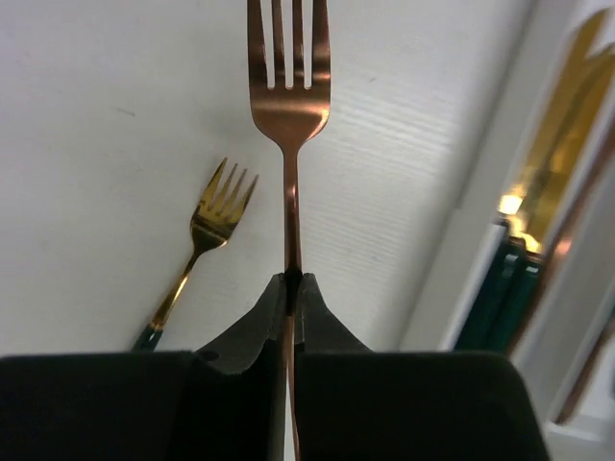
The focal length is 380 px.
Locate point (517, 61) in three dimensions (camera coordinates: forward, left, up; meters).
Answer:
(0.192, -0.107, 0.088)

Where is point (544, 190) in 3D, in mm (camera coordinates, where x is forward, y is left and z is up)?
(212, -132, 24)

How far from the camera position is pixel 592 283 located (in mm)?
228

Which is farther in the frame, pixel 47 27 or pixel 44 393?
pixel 47 27

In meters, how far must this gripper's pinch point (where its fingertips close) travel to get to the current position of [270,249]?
0.07

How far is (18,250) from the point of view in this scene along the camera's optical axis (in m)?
0.21

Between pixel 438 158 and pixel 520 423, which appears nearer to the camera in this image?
pixel 520 423

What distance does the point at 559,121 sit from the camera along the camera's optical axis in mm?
201

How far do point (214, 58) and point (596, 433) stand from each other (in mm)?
338

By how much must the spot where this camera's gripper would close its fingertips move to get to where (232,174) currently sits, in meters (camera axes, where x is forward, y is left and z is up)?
(0.056, 0.037, 0.051)

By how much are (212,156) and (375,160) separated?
0.09 meters

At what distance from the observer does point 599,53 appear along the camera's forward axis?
0.640 ft

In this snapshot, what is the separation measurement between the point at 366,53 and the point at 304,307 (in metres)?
0.15

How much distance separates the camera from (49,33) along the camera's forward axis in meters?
0.18

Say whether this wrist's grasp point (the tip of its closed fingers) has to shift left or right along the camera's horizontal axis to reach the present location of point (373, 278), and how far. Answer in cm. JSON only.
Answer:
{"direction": "right", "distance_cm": 4.3}

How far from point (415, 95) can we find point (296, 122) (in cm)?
10.1

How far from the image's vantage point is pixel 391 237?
22.0cm

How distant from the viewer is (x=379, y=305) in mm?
230

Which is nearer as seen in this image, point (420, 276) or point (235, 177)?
point (235, 177)

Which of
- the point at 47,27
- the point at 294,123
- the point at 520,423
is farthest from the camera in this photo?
the point at 47,27

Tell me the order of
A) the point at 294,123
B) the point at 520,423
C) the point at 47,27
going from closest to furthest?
the point at 520,423
the point at 294,123
the point at 47,27

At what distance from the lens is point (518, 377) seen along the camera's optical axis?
34 millimetres

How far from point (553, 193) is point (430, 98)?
88 mm

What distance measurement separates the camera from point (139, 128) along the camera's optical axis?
0.20 m

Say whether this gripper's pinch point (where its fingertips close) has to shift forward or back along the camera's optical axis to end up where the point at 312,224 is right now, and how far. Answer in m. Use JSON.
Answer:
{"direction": "forward", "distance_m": 0.066}

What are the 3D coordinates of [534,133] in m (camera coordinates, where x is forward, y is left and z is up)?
(0.203, -0.122, 0.054)

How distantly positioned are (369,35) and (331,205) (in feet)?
0.29
